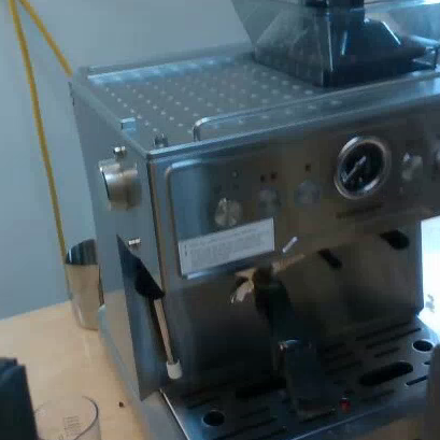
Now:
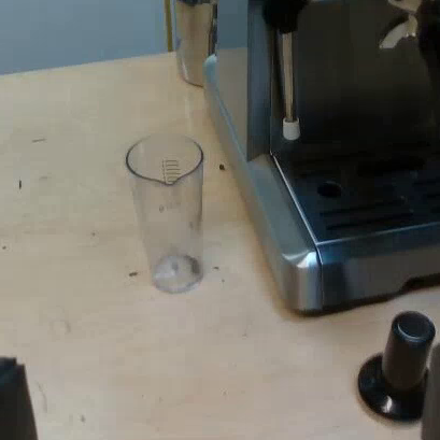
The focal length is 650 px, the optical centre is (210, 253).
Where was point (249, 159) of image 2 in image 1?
[142, 399]
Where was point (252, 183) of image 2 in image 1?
[147, 421]
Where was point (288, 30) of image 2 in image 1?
[158, 297]
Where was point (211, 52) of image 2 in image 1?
[102, 302]
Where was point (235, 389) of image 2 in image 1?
out of view
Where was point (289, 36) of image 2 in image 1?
[159, 300]
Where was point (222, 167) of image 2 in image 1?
[121, 404]
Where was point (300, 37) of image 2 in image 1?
[169, 298]
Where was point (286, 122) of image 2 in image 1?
[169, 364]
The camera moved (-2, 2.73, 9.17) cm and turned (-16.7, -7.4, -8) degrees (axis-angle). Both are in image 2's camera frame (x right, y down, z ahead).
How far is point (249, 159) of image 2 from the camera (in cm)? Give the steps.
Same point in image 1: (142, 399)
Lens distortion: small
Corrected for the turn = (142, 399) rotated by (16.7, 7.4, 8) degrees = (221, 202)
Parallax in y = 202 - 159 = 43 px
Pixels from centre = 202 - 253 = -51 px
Depth = (focal length * move down - pixels from centre * move ahead) / parallax = (650 * 2.73 - (-51) * 9.17) / 43 = (1774.5 - (-467.67)) / 43 = 2242.17 / 43 = 52.1 cm
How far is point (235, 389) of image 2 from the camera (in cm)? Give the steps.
Same point in image 1: out of view, so can't triangulate
Depth by eye ≈ 43.3 cm
